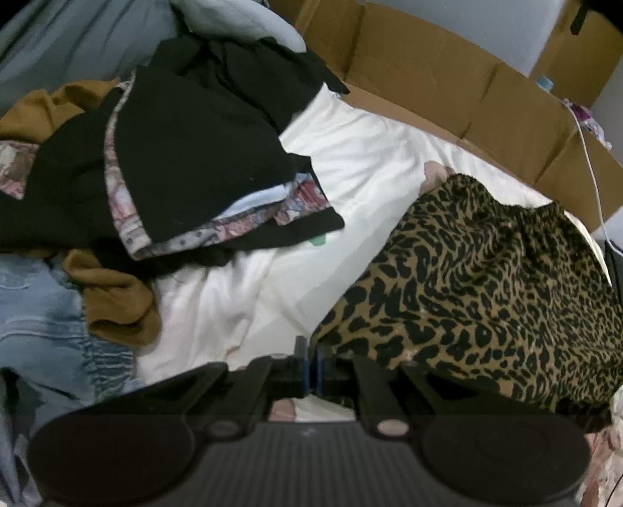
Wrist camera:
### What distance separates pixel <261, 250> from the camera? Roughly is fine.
270 millimeters.

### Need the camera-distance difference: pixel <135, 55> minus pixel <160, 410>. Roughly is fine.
222 millimeters.

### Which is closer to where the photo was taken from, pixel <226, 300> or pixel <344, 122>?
Pixel <226, 300>.

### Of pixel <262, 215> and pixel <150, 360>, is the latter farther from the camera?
No.

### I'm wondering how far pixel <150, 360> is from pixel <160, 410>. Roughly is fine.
179 millimeters.

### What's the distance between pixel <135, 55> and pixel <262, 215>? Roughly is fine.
358 millimeters.

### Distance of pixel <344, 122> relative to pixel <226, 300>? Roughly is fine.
327 millimeters.

